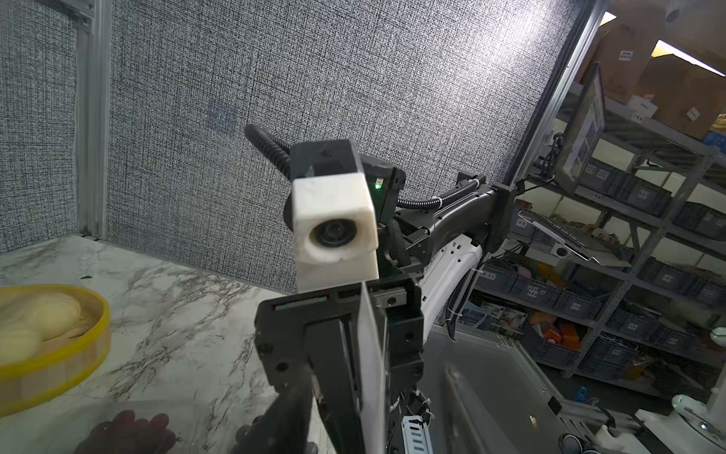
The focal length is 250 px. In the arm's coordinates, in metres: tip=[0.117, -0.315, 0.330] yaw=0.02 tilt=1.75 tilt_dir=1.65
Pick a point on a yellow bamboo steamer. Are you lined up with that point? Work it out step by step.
Yellow bamboo steamer: at (74, 352)
Spot straight below the gripper: (362, 399)
Gap right in the image ≈ -0.309 m
Gap up in the image ≈ 0.188 m
Image right, in the arm's axes = (cos(yaw), sin(yaw)) = (cos(0.02), sin(0.02)) = (1.000, 0.020)
Image up, in the arm's axes = (-sin(yaw), cos(yaw)) = (-0.020, 1.000)
Move = gap right × image right + gap up × image up = -0.309 × (1.000, 0.020) + 0.188 × (-0.020, 1.000) = (-0.313, 0.182) m
Goal = tip + move = (0.117, -0.315) + (-0.313, 0.182) = (-0.196, -0.133) m
Length of the move = √((-0.313)² + 0.182²) = 0.362 m
Lined up (within 0.02 m)? 0.362 ≥ 0.02, so no
